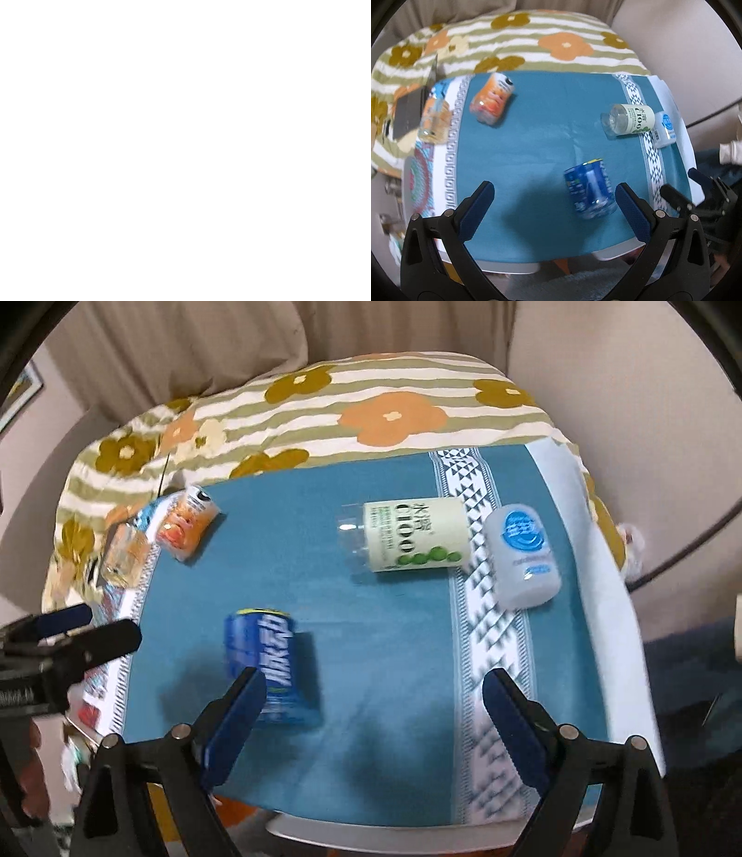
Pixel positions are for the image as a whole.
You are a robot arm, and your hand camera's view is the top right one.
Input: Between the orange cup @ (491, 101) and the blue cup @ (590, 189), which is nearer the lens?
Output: blue cup
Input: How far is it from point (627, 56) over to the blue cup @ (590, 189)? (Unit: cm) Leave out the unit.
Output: 80.5
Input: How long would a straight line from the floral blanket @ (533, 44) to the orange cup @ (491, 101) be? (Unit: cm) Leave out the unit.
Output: 58.0
